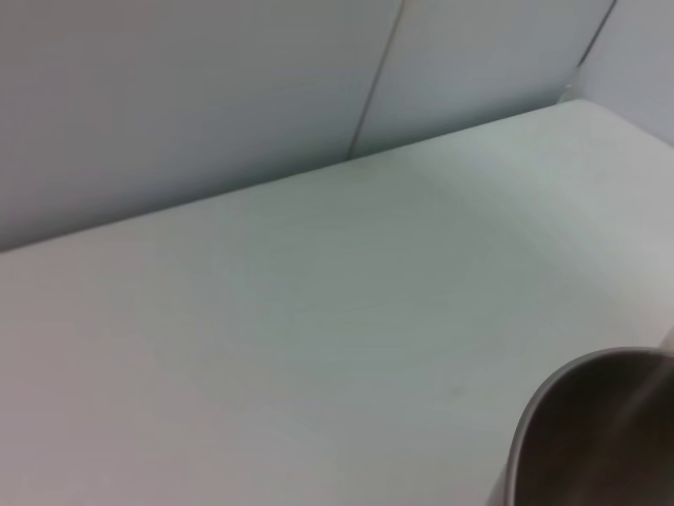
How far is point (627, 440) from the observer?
279 millimetres

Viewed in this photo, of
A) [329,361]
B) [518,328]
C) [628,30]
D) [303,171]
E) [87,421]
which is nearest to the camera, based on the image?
[87,421]

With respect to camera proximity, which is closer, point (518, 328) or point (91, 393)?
point (91, 393)

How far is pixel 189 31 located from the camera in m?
0.340

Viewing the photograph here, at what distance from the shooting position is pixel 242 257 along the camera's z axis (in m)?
0.375

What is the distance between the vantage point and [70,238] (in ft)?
1.136

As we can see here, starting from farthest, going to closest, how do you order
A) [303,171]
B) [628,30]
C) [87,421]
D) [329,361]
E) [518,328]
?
[628,30]
[303,171]
[518,328]
[329,361]
[87,421]

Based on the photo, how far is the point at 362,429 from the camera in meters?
0.306

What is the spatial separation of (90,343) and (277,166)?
21.0 cm

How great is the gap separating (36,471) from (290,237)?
7.78 inches

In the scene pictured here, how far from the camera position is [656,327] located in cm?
43.7

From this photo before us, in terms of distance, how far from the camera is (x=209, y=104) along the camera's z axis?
38.4 cm

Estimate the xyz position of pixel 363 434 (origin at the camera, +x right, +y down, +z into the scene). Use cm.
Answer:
(1.6, 8.4, 30.3)

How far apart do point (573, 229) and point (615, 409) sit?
0.861 ft

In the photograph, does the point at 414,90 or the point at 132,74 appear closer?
the point at 132,74

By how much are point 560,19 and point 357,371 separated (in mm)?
481

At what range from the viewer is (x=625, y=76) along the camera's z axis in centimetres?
74.3

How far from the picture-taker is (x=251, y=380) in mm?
311

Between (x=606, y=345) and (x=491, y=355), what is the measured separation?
0.089 meters

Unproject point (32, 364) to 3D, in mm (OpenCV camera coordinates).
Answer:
(-132, 48, 286)

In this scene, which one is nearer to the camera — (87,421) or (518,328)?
(87,421)

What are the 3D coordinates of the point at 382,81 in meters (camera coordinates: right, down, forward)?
(0.040, -0.133, 0.492)

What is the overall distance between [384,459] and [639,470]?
111 millimetres
